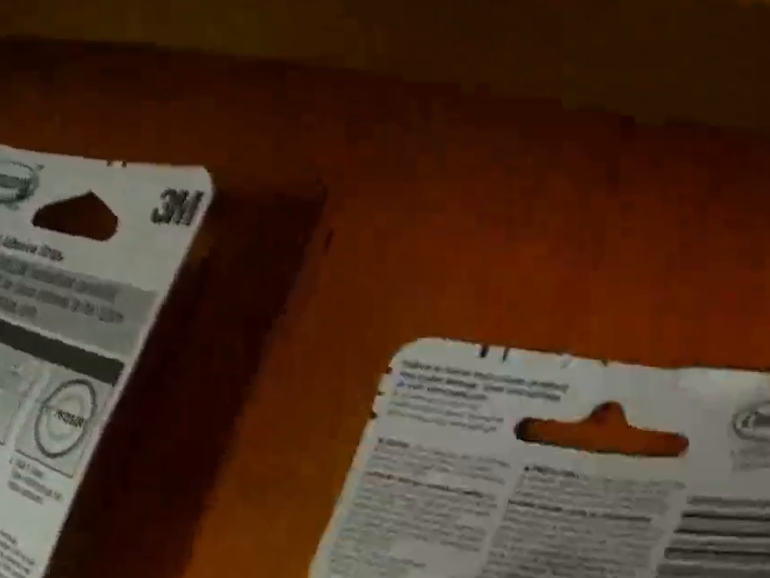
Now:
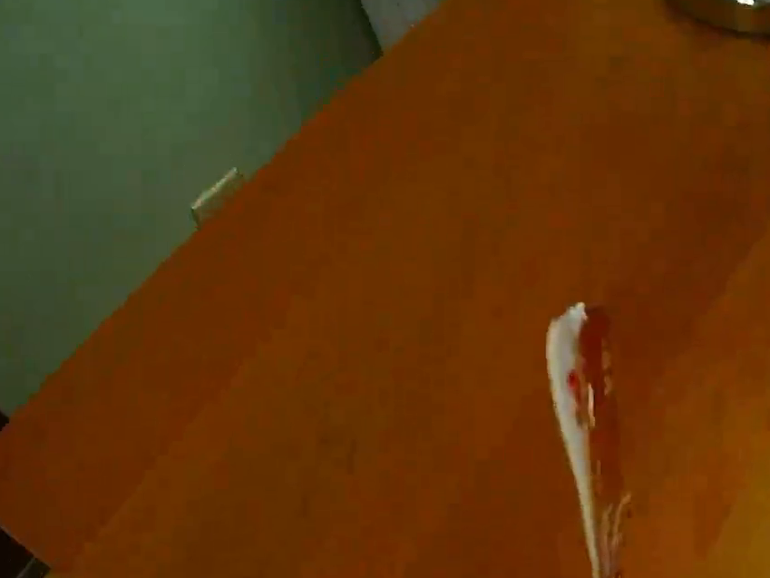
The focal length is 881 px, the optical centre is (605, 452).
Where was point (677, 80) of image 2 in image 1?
out of view
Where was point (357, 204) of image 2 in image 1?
out of view
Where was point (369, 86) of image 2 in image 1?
out of view
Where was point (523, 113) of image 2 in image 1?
out of view
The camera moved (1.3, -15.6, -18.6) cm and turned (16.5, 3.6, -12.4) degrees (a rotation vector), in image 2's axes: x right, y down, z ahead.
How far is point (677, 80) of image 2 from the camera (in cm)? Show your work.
Same point in image 1: out of view, so can't triangulate
Estimated depth ≈ 45.8 cm
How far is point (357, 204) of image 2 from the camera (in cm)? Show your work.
Same point in image 1: out of view, so can't triangulate
Estimated depth ≈ 43.5 cm
